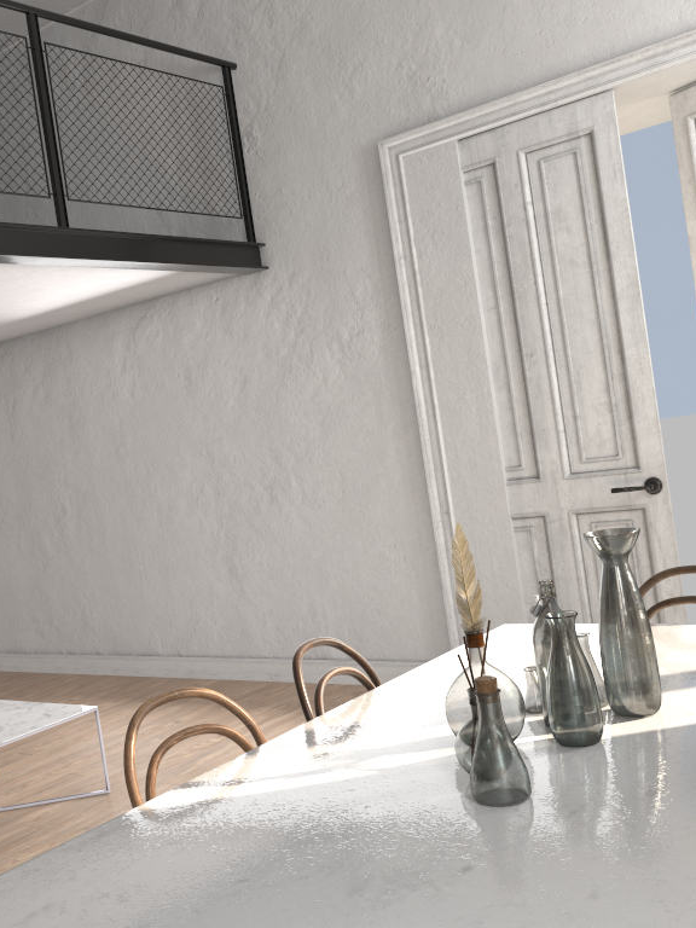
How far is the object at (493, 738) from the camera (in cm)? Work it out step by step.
Opposite edges: (493, 676), (502, 806)
Physical size ≈ 22.7 cm
Size in the image = √((502 - 493)² + (806 - 676)²) = 130 px
Focal length ≈ 1070 px
Distance from the camera = focal length × physical size / size in the image = 1070 × 22.7 / 130 = 186.8 cm
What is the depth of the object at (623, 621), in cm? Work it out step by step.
Opposite edges: (611, 527), (636, 716)
Physical size ≈ 39.7 cm
Size in the image = √((636 - 611)² + (716 - 527)²) = 191 px
Distance from the camera = focal length × physical size / size in the image = 1070 × 39.7 / 191 = 222.4 cm
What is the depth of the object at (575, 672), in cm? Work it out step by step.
Opposite edges: (555, 612), (580, 746)
Physical size ≈ 26.8 cm
Size in the image = √((580 - 555)² + (746 - 612)²) = 136 px
Distance from the camera = focal length × physical size / size in the image = 1070 × 26.8 / 136 = 210.9 cm
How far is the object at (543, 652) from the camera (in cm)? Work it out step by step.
Opposite edges: (552, 580), (542, 709)
Physical size ≈ 27.0 cm
Size in the image = √((552 - 542)² + (709 - 580)²) = 129 px
Distance from the camera = focal length × physical size / size in the image = 1070 × 27.0 / 129 = 224.0 cm
